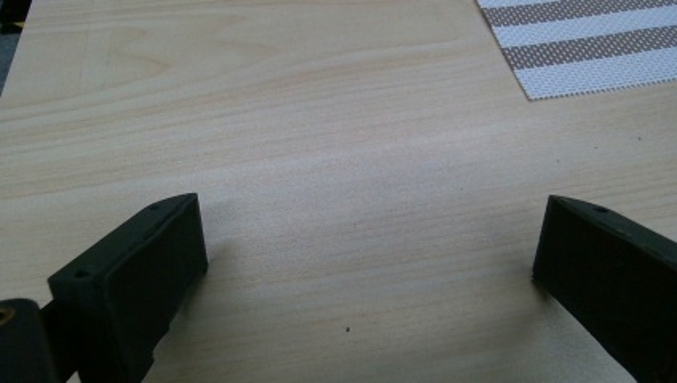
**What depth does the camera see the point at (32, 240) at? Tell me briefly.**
Roughly 0.102 meters from the viewpoint.

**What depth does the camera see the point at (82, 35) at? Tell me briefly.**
Roughly 0.141 meters from the viewpoint.

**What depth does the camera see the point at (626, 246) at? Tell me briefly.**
Roughly 0.062 meters from the viewpoint.

